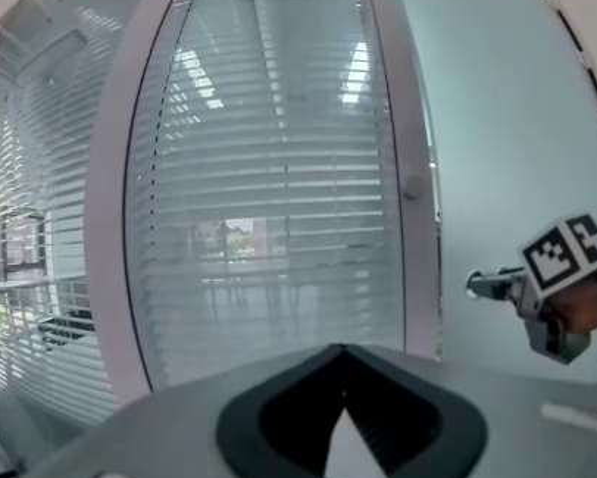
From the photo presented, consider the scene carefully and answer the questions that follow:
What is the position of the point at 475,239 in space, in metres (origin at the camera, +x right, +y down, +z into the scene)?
(0.262, 0.001, 0.269)

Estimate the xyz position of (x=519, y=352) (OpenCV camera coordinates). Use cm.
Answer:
(40.0, 21.8, 26.4)

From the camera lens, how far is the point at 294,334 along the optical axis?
277 millimetres

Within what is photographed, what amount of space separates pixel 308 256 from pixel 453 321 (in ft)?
0.78

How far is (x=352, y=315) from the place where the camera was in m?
0.27

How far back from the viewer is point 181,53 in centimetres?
27.3

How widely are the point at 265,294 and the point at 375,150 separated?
236mm

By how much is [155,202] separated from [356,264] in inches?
10.96

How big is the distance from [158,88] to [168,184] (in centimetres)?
15.4

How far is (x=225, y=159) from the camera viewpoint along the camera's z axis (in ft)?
0.91

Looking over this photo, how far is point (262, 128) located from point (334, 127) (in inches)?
3.73

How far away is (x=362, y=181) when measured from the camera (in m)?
0.27

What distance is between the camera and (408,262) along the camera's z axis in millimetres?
261

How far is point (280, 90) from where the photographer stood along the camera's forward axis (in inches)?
10.74

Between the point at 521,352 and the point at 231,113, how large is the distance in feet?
2.07

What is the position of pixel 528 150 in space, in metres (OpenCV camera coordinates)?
(0.421, -0.167, 0.264)

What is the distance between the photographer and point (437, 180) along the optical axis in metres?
0.27

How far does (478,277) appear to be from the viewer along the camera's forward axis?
262mm
